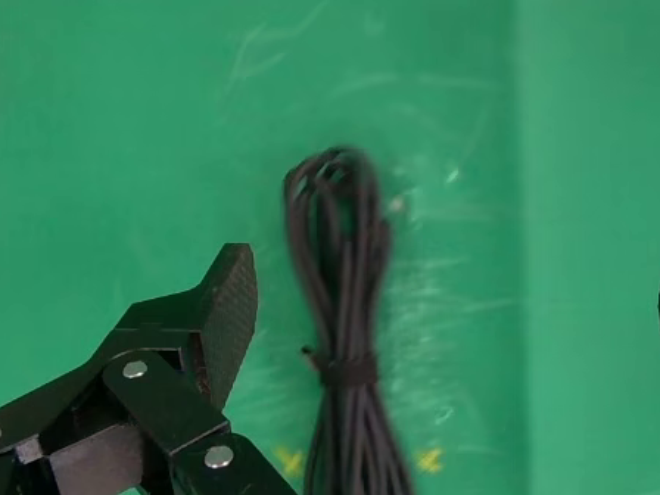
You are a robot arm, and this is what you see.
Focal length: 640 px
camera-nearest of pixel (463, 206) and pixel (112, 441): pixel (112, 441)
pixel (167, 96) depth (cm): 27.5
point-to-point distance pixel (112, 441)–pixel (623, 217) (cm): 20.8
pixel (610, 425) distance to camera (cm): 25.5
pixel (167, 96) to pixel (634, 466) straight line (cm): 24.8
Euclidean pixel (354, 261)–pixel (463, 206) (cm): 4.9
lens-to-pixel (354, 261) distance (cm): 26.0
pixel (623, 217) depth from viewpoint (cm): 24.4
